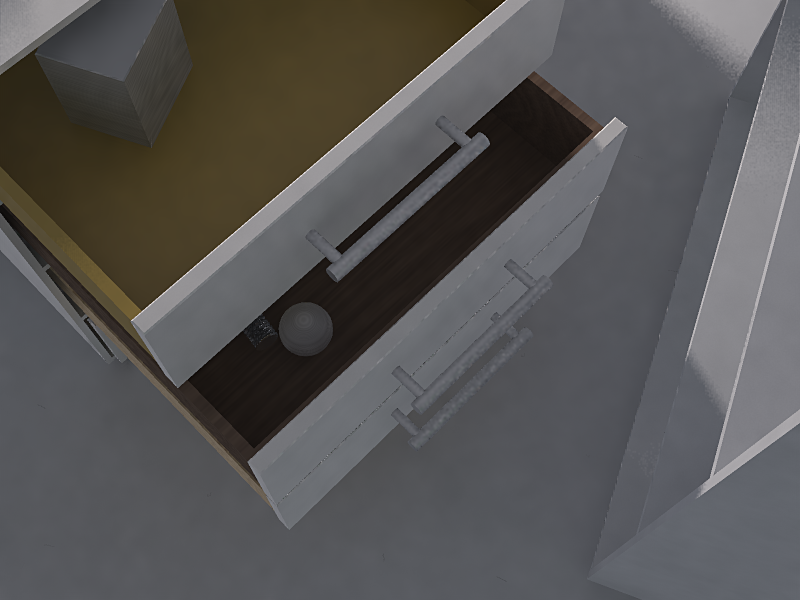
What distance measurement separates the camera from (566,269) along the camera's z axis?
106.3cm

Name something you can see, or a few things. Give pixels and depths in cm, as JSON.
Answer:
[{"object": "box", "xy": [119, 67], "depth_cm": 65.6}]

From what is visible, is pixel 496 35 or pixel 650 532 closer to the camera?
pixel 496 35

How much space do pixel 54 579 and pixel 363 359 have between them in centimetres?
44.3

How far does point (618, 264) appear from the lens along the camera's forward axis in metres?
1.066

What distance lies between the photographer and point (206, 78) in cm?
75.1

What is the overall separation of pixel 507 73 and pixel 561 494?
431 mm

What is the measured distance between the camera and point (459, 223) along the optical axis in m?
0.830

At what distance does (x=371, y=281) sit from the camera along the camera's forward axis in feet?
2.661

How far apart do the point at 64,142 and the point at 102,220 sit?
0.068 meters

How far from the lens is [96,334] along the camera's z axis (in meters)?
1.027

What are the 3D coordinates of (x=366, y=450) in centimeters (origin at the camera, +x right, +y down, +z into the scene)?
(-2.7, 12.3, 85.9)

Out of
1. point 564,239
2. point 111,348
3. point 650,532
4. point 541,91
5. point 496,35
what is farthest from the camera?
point 111,348

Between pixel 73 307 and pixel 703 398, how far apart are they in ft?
1.756

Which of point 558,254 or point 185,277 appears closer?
point 185,277

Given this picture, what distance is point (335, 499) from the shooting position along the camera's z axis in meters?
0.975

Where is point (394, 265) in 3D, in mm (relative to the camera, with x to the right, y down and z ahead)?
(-4, -27, 816)

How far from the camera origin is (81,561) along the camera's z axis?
3.125 ft
